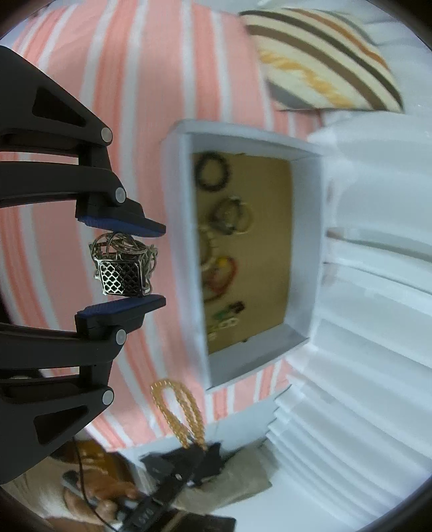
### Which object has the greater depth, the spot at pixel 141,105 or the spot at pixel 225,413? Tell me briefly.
The spot at pixel 225,413 is deeper.

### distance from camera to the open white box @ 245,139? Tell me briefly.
27.0 centimeters, roughly.

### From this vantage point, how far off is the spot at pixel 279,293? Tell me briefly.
That's 51.5 centimeters.

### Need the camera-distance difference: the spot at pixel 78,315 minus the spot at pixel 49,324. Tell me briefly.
That's about -21.3 centimeters.

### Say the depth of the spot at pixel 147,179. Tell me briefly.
About 30.6 centimeters from the camera.

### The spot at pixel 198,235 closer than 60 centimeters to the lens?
Yes.

